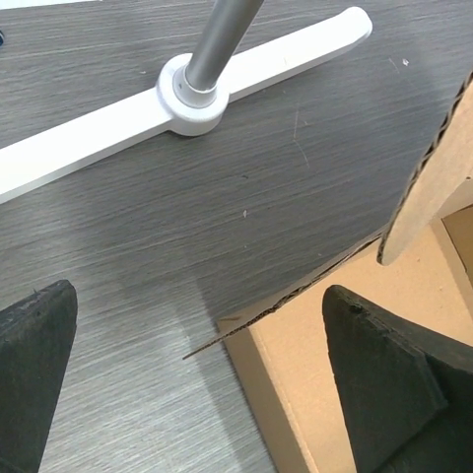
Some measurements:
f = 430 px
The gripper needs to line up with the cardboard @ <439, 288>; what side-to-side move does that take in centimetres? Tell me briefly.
Estimate: 22 cm to the right.

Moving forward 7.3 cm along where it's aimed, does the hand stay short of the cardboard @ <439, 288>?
yes

